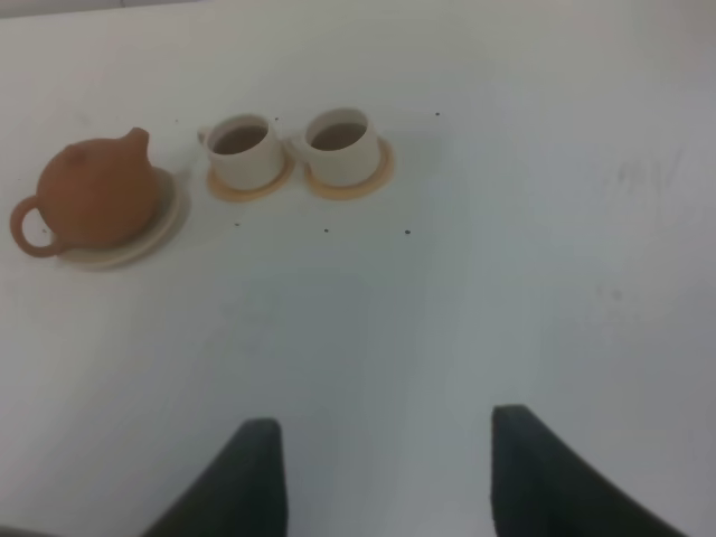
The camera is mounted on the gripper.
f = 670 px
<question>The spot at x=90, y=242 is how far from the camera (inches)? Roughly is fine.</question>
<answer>18 inches from the camera.</answer>
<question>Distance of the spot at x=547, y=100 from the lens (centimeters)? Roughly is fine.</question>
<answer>About 50 centimeters.</answer>
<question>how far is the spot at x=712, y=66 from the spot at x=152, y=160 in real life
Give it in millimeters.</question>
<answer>I'd say 433 millimeters.</answer>
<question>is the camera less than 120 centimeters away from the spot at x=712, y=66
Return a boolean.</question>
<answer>true</answer>
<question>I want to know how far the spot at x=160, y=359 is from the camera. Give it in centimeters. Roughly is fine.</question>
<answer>The depth is 42 centimeters.</answer>
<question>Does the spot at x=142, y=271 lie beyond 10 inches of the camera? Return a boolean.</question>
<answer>true</answer>
